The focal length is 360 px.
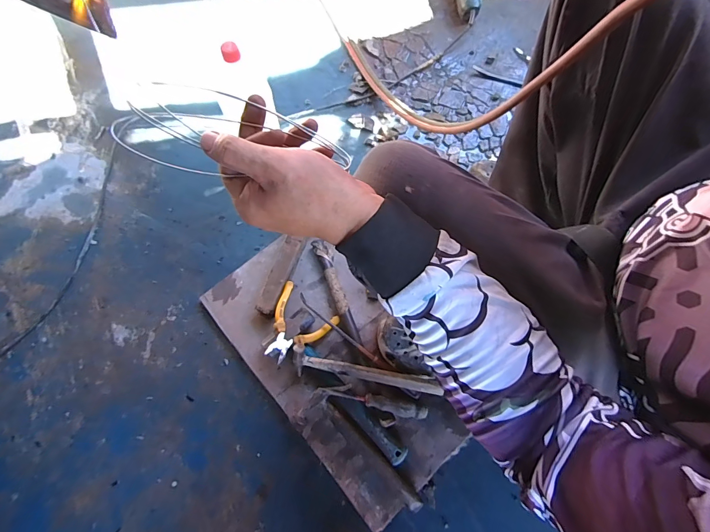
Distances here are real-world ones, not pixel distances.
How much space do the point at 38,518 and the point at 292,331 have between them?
0.57 m

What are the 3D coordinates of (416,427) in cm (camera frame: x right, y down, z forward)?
(11.1, 29.2, 65.5)

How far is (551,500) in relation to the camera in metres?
0.25

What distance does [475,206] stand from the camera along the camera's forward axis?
0.32 m

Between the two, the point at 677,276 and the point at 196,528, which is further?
the point at 196,528

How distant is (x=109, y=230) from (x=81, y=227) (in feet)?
0.21

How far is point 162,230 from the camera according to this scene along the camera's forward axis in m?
0.81

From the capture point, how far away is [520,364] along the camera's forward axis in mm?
271

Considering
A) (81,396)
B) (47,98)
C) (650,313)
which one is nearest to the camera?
(650,313)

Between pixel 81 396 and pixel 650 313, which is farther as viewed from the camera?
pixel 81 396

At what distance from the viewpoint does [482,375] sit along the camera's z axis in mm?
271

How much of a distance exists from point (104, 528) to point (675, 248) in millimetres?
939

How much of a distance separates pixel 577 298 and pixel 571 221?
0.27 metres

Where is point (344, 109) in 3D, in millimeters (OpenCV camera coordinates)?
(-26, -385, 895)

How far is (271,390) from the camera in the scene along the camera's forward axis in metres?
0.68

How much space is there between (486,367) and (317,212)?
0.17 meters

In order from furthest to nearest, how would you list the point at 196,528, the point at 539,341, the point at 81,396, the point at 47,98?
the point at 47,98 > the point at 81,396 > the point at 196,528 > the point at 539,341

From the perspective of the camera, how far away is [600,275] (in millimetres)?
367

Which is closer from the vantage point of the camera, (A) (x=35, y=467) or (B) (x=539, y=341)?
(B) (x=539, y=341)

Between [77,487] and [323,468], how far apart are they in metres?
0.46

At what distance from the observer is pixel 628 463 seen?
0.723ft

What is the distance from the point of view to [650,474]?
20.9cm

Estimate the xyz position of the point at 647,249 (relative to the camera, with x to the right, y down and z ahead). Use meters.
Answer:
(0.274, -0.016, 0.340)
